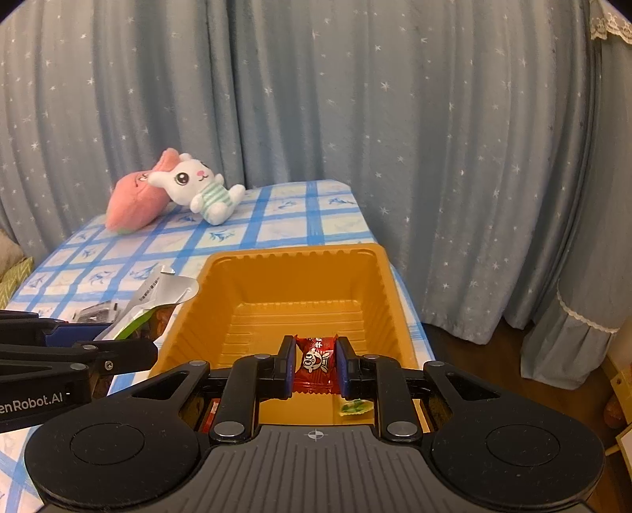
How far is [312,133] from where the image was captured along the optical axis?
0.744 meters

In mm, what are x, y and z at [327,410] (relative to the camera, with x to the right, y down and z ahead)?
(12, 121, 242)

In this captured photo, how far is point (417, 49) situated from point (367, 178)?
0.407 m

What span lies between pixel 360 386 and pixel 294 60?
31.16 inches

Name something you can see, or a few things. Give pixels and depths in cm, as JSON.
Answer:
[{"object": "silver pouch", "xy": [158, 294], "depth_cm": 16.0}, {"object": "red candy packet", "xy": [316, 361], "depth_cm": 12.8}, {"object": "tray", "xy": [292, 276], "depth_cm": 35.2}]

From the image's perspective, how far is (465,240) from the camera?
96.3 cm

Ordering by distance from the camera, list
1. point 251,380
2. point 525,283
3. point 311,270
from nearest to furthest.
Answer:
point 251,380 < point 311,270 < point 525,283

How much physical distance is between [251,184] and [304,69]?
353 millimetres

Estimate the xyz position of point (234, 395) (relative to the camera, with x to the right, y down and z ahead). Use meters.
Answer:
(-0.021, 0.032, 0.070)

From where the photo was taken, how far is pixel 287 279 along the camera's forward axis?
35.4 cm

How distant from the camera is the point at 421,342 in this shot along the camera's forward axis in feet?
0.951

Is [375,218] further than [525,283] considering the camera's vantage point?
No

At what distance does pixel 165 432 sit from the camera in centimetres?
5.1

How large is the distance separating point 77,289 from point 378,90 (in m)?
0.823

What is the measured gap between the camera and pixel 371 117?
706mm

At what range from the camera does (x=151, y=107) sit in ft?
2.189

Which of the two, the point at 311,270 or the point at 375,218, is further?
the point at 375,218

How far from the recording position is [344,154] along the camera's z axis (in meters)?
0.772
